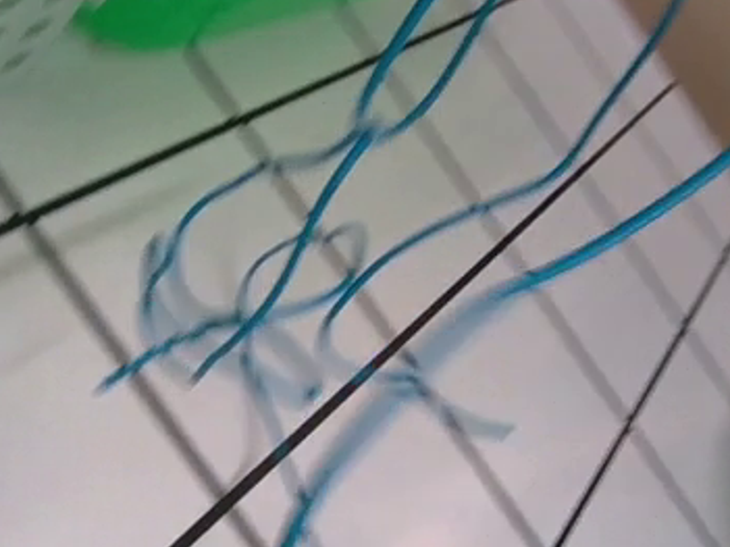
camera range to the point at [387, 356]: 30 cm.
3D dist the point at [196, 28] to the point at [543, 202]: 21 cm.
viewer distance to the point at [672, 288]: 47 cm.
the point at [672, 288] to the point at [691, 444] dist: 9 cm.
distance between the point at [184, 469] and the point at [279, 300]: 7 cm.
